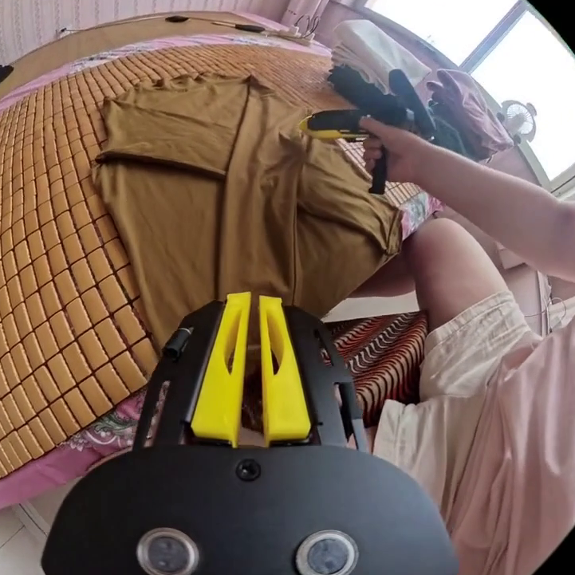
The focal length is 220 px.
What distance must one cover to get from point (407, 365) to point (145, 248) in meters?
0.405

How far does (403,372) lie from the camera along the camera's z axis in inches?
12.30

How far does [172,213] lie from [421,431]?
0.398 metres

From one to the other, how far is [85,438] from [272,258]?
0.311m

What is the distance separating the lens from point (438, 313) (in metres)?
0.371

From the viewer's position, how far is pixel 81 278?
0.184 m

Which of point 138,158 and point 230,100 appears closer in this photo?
point 138,158

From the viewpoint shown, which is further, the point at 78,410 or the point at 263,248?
the point at 263,248

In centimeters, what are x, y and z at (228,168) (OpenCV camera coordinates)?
(-8.2, -17.4, 29.5)

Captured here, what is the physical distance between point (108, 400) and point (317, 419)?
0.225 metres

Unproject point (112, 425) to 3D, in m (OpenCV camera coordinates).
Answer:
(-0.181, 0.147, 0.162)

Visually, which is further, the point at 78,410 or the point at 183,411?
the point at 78,410

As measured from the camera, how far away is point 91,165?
22.1 centimetres

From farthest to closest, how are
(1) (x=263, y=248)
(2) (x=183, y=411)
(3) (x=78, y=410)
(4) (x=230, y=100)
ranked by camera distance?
(4) (x=230, y=100) → (1) (x=263, y=248) → (3) (x=78, y=410) → (2) (x=183, y=411)

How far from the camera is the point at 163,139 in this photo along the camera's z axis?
27.9 centimetres

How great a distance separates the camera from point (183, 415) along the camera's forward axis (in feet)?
0.188

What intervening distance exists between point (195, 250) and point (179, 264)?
0.027 m

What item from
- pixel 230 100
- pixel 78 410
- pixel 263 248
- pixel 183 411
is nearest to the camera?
pixel 183 411

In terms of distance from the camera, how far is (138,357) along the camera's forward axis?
0.618ft

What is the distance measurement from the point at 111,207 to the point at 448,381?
49.5 centimetres

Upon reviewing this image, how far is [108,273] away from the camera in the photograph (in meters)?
0.199

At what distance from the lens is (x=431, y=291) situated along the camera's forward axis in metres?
0.414

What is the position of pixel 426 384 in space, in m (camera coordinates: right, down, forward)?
(0.212, 0.141, 0.285)
